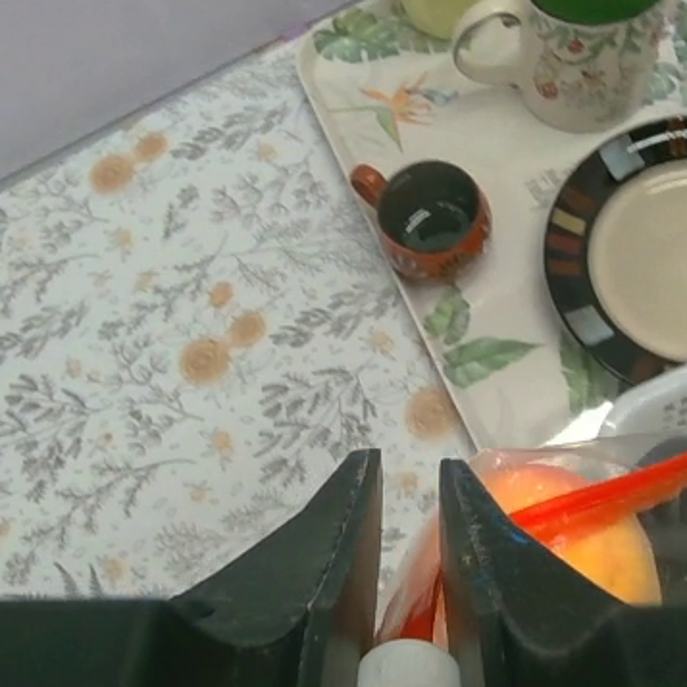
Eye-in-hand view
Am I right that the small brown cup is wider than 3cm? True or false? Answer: true
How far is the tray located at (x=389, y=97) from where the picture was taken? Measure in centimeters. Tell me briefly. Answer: About 62.5cm from the camera.
